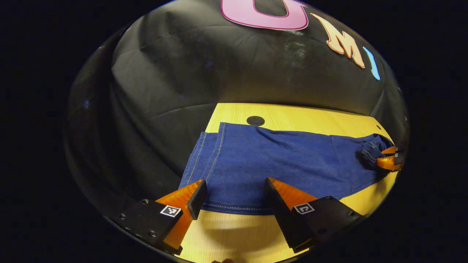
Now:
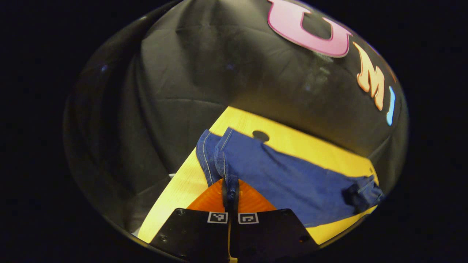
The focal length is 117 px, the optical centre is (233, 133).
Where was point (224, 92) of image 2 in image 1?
[209, 92]
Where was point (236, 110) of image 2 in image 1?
[226, 104]
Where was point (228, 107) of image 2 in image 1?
[218, 104]
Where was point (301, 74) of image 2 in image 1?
[273, 54]
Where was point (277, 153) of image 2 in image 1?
[274, 133]
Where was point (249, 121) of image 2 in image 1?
[241, 111]
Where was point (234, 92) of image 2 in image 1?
[218, 88]
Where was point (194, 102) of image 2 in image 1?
[185, 109]
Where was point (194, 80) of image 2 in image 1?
[176, 89]
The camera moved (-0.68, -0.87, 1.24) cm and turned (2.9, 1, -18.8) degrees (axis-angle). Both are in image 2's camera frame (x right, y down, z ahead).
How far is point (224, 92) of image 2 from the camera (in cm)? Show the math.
In image 1: (209, 92)
Lens distortion: too large to triangulate
Depth ≈ 39.7 cm
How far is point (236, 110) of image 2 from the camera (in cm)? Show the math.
In image 1: (226, 104)
Lens distortion: too large to triangulate
Depth ≈ 43.5 cm
